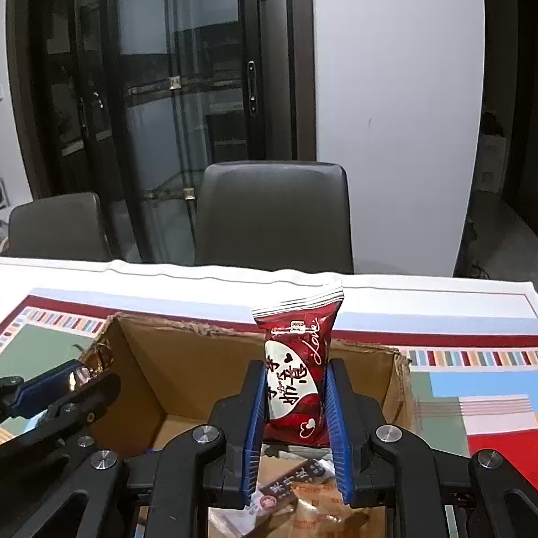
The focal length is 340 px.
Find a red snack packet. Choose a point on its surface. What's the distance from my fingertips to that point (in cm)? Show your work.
Where the fingertips would meet: pixel (297, 371), depth: about 12.9 cm
Red snack packet: pixel (297, 326), depth: about 11.2 cm
Ahead = object depth - fingertip depth = 11.2 - 12.9 = -1.7 cm
Right of the fingertips: about 0.0 cm
Down from the fingertips: about -2.0 cm
Distance = sqrt(ahead^2 + right^2 + down^2) = sqrt((-1.7)^2 + 0.0^2 + (-2.0)^2) = 2.6 cm
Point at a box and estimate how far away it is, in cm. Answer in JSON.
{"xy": [174, 369], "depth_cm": 28.0}
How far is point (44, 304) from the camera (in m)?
0.521
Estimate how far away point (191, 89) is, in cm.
119.2
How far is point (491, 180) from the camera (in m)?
2.881
